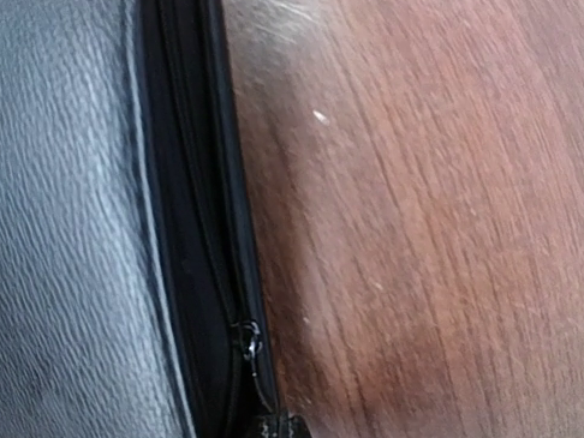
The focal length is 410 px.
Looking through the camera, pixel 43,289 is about 7.4 centimeters away.
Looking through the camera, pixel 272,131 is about 9.8 centimeters away.
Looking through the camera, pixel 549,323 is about 9.0 centimeters away.
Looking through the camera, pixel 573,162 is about 8.6 centimeters away.
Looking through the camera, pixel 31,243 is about 7.4 centimeters away.
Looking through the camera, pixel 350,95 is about 9.4 centimeters away.
